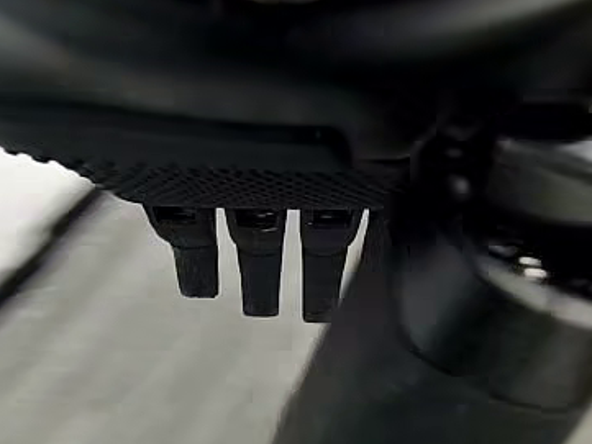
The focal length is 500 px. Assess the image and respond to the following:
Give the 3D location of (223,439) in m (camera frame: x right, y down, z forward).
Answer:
(-0.080, 0.239, 0.519)

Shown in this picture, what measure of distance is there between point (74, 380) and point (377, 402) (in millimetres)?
567

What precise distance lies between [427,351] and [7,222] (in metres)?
0.625

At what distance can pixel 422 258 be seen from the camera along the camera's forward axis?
2.46 inches

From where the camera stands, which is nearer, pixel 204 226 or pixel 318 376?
pixel 318 376

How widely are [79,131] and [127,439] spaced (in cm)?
54.4

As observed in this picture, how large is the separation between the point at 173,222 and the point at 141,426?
470 mm

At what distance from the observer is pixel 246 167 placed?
0.064m

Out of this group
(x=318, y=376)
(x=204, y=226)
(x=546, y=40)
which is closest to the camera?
(x=546, y=40)

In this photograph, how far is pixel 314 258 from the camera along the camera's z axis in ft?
0.462

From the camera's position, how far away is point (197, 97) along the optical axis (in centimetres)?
5.3

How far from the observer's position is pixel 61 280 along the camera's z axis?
0.601 meters

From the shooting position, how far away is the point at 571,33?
45 mm

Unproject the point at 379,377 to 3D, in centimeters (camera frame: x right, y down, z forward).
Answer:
(1.2, 2.2, 6.7)

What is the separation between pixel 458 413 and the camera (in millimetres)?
59

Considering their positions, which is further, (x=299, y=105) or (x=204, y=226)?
(x=204, y=226)

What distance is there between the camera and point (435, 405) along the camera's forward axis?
0.061 metres

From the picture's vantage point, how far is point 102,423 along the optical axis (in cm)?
52.4

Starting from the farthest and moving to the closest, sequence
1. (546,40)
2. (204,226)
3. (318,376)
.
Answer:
(204,226) > (318,376) > (546,40)

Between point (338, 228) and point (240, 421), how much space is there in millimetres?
469

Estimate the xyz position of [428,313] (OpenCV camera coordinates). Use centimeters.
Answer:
(1.6, 1.1, 6.0)

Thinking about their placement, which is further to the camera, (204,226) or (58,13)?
(204,226)

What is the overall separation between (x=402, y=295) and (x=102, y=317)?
1.906ft
